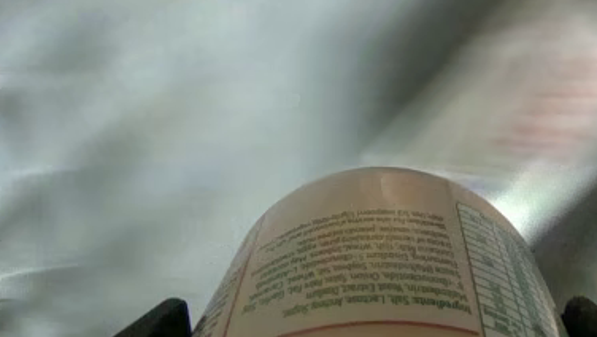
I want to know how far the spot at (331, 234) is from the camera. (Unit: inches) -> 3.0 inches from the camera.
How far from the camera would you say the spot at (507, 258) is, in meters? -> Estimated at 0.078 meters.
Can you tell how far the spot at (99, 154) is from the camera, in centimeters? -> Somewhere near 20.0 centimeters.
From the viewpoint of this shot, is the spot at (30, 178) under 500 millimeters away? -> yes
